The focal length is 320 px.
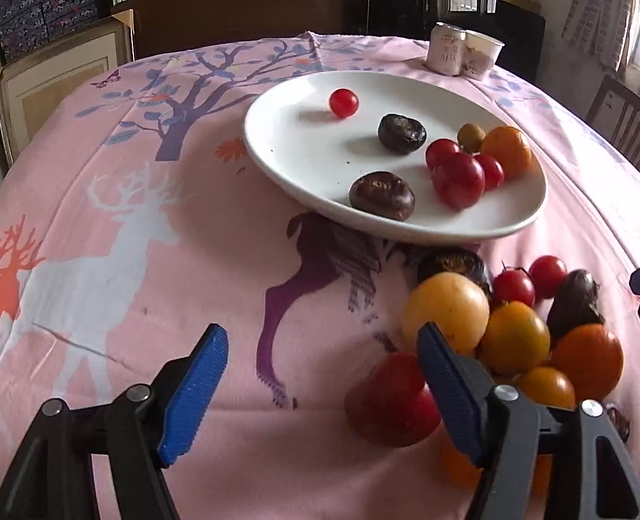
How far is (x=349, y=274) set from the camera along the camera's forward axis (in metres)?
0.19

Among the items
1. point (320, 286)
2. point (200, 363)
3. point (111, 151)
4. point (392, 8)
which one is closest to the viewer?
point (200, 363)

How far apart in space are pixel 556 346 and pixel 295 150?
0.23 m

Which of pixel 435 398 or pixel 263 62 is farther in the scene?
pixel 263 62

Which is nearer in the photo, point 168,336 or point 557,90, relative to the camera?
point 168,336

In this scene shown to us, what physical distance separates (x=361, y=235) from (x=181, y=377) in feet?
0.49

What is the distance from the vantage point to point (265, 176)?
23.9 centimetres

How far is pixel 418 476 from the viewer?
115mm

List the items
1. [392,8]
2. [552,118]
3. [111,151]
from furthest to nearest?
[392,8]
[552,118]
[111,151]

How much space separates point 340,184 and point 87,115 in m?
0.37

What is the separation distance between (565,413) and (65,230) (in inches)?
11.79

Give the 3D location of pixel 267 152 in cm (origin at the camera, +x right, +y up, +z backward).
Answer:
(-4.0, 8.1, -23.3)

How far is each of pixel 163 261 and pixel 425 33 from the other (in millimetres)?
1304

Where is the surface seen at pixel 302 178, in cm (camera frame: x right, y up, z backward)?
(-1.3, 5.8, -22.7)

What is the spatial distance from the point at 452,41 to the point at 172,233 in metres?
0.52

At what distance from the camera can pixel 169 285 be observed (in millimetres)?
174

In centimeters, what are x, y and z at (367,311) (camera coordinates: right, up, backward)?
(2.5, -2.8, -17.2)

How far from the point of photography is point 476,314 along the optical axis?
0.13 metres

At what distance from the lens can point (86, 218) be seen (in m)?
0.20

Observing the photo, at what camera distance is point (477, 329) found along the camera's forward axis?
0.13m

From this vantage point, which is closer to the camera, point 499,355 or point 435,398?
point 435,398

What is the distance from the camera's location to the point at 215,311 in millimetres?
166

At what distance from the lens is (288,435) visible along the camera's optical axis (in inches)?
5.02
